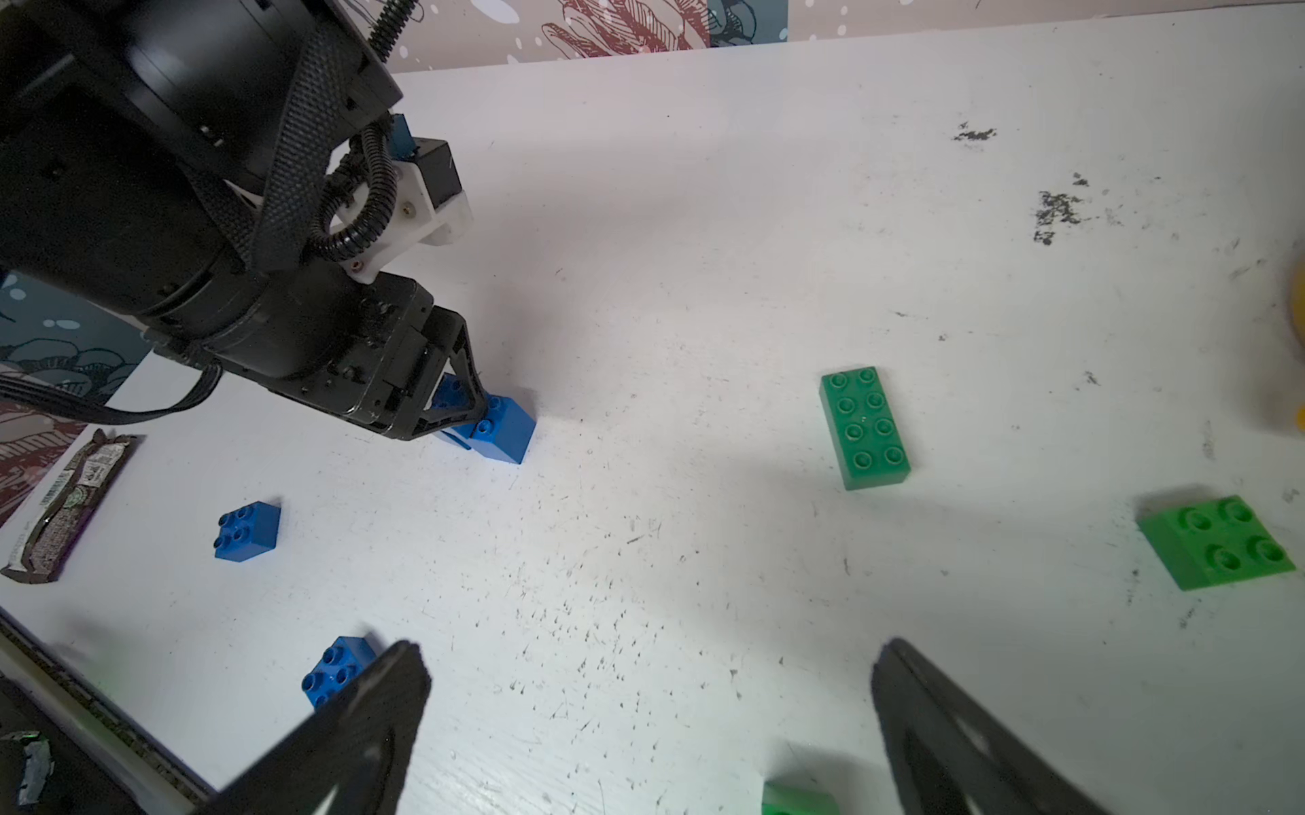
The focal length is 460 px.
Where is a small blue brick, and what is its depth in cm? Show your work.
Pixel: (247, 528)
Opposite edges: (220, 527), (276, 536)
Span in the image = sqrt((276 - 220)^2 + (536 - 527)^2) = 57 px
Physical span: about 4.0 cm
Depth = focal length * physical span / span in the image = 460 * 4.0 / 57 = 32.3 cm
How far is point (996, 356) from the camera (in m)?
0.281
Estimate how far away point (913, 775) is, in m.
0.083
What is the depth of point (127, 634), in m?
0.345
